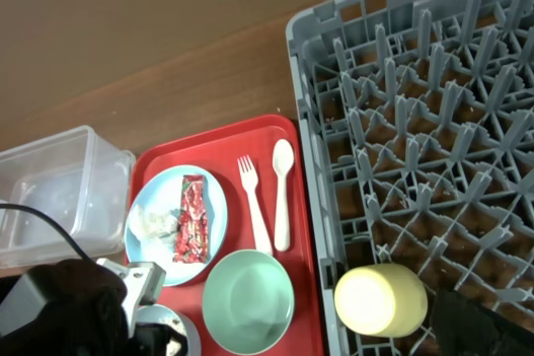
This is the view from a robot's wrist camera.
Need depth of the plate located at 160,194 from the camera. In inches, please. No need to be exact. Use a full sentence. From where the picture was taken, the plate located at 160,194 is about 21 in away.
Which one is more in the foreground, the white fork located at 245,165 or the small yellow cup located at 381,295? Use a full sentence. Measured from the camera, the closer of the white fork located at 245,165 and the small yellow cup located at 381,295 is the small yellow cup.
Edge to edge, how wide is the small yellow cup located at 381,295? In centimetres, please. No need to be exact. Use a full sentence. Width-wise, the small yellow cup located at 381,295 comes in at 6 cm.
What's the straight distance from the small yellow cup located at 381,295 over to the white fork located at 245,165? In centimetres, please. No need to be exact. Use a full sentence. As the crow flies, the small yellow cup located at 381,295 to the white fork located at 245,165 is 29 cm.
